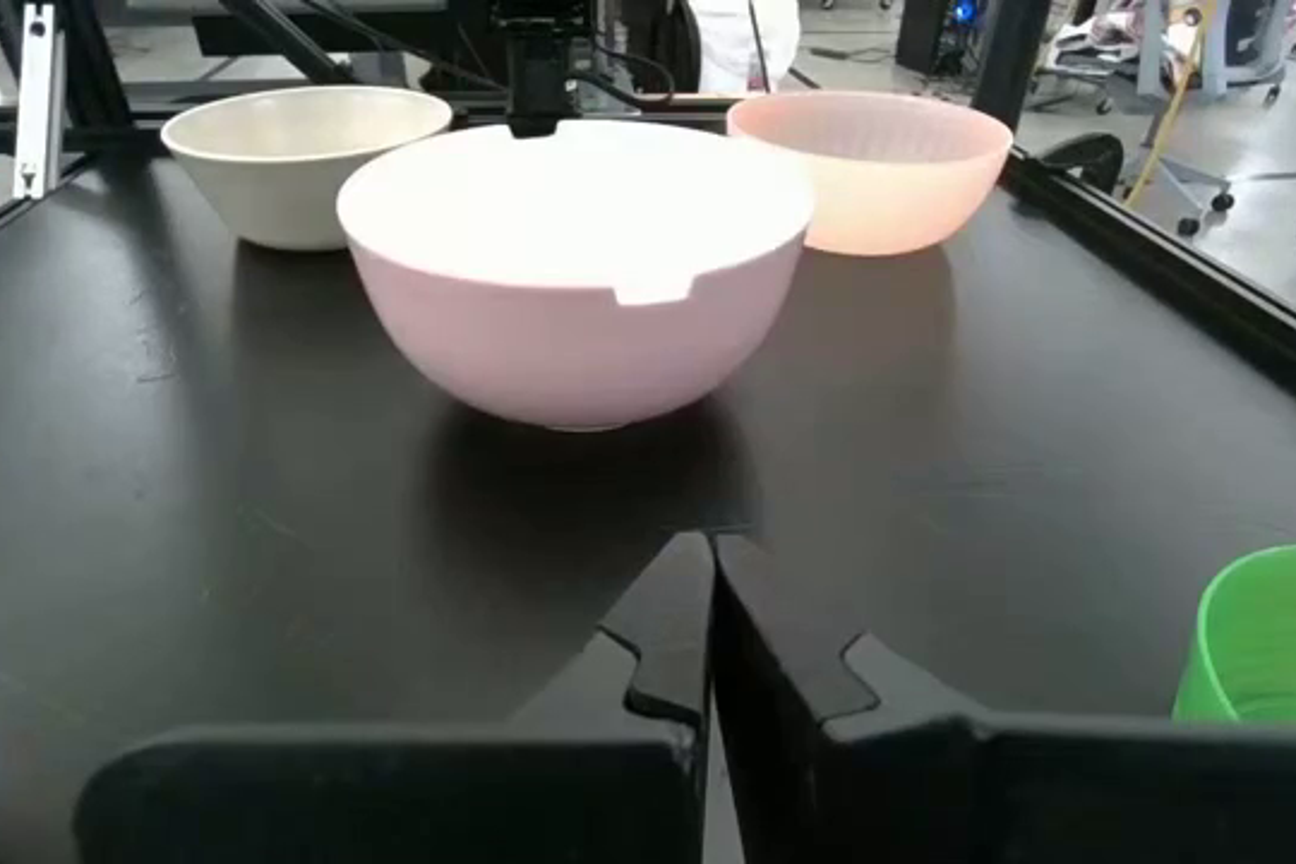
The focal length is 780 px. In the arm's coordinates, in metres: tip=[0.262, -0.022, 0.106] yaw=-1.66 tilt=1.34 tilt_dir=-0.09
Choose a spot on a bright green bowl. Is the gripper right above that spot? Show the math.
Bright green bowl: at (1290, 639)
Where the gripper would land: below the image
Gap right in the image ≈ 0.171 m
Gap up in the image ≈ 0.063 m
Image right, in the arm's axes = (cos(yaw), sin(yaw)) = (cos(-1.66), sin(-1.66)) = (-0.089, -0.996)
Image up, in the arm's axes = (-sin(yaw), cos(yaw)) = (0.996, -0.089)
Move = gap right × image right + gap up × image up = 0.171 × (-0.089, -0.996) + 0.063 × (0.996, -0.089) = (0.048, -0.176) m
Goal = tip + move = (0.262, -0.022) + (0.048, -0.176) = (0.310, -0.198) m
Length of the move = √(0.048² + (-0.176)²) = 0.182 m
Lined up (within 0.02 m)? 0.182 ≥ 0.02, so no
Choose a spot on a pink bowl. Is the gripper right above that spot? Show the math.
Pink bowl: at (577, 255)
Where the gripper would land: below the image
Gap right in the image ≈ -0.034 m
Gap up in the image ≈ 0.295 m
Image right, in the arm's axes = (cos(yaw), sin(yaw)) = (cos(-1.66), sin(-1.66)) = (-0.089, -0.996)
Image up, in the arm's axes = (-sin(yaw), cos(yaw)) = (0.996, -0.089)
Move = gap right × image right + gap up × image up = -0.034 × (-0.089, -0.996) + 0.295 × (0.996, -0.089) = (0.297, 0.008) m
Goal = tip + move = (0.262, -0.022) + (0.297, 0.008) = (0.559, -0.014) m
Length of the move = √(0.297² + 0.008²) = 0.297 m
Lined up (within 0.02 m)? 0.297 ≥ 0.02, so no
